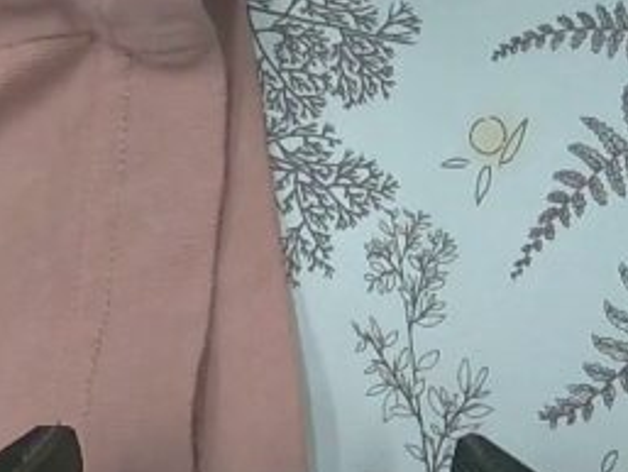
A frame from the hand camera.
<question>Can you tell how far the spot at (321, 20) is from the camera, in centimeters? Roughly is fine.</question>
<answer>Around 19 cm.</answer>
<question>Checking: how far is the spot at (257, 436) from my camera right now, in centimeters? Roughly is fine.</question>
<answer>About 18 cm from the camera.</answer>
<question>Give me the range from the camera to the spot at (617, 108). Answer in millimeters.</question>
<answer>I'd estimate 195 mm.</answer>
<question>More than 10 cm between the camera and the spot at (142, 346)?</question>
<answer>Yes</answer>
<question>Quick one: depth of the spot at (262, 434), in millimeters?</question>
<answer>Approximately 181 mm.</answer>
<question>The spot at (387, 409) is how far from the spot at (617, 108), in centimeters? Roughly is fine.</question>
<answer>The distance is about 7 cm.</answer>
